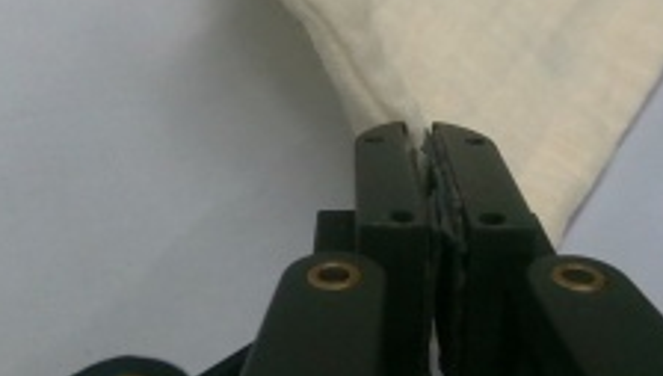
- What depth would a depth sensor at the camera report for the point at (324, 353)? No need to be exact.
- 6 cm
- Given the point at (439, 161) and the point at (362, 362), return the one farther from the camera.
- the point at (439, 161)
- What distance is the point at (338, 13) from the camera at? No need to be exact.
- 12 cm
